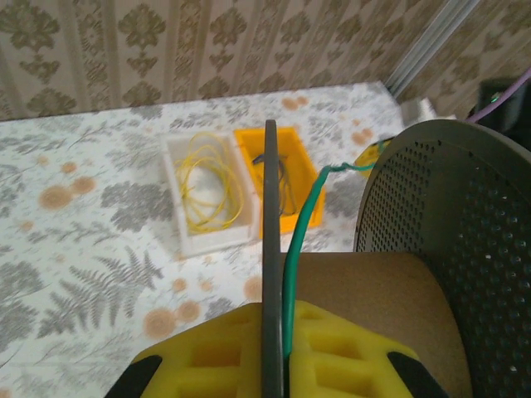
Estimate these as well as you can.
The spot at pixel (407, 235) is 14 inches above the tabletop.
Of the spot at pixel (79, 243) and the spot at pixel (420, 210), the spot at pixel (79, 243) is lower.
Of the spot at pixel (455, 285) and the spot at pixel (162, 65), the spot at pixel (455, 285) is higher.
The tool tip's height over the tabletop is 15 inches.
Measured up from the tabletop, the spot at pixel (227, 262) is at 0 inches.
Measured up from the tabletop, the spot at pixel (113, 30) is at 6 inches.
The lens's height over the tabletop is 19 inches.
